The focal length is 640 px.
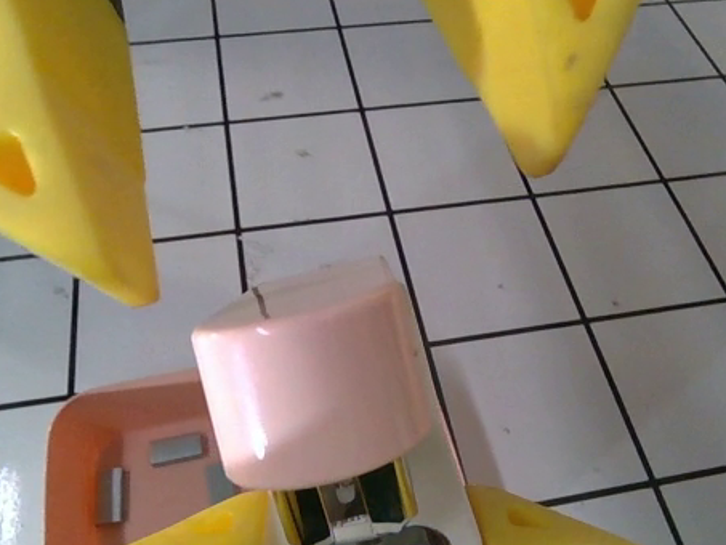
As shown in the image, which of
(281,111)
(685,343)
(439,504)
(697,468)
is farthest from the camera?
(281,111)

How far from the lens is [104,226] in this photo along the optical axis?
0.063 m

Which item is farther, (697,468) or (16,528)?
(697,468)

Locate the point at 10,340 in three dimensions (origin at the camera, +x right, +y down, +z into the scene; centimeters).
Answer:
(-20.2, 3.9, 35.6)

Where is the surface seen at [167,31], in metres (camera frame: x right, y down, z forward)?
(-0.159, -0.196, 0.518)

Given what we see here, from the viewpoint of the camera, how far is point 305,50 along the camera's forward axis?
51.4 centimetres

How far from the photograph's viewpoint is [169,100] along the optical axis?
47.3cm

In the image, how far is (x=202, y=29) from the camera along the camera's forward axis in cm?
52.2

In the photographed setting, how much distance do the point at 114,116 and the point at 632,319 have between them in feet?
1.208

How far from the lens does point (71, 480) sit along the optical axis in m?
0.290

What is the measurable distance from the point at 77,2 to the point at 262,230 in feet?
1.085

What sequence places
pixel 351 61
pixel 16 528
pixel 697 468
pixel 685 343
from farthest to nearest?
pixel 351 61
pixel 685 343
pixel 697 468
pixel 16 528

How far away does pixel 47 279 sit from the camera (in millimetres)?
380

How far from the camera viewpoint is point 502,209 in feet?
1.418

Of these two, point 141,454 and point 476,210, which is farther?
point 476,210

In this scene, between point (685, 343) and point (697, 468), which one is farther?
point (685, 343)

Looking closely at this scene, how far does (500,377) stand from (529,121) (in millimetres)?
308

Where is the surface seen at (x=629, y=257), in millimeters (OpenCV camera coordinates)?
(174, -10, 415)

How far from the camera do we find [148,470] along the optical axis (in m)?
0.316

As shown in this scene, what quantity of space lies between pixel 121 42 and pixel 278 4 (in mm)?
487

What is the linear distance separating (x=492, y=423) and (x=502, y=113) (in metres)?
0.292

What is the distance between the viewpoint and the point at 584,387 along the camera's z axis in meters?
0.361

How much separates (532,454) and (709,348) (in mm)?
135
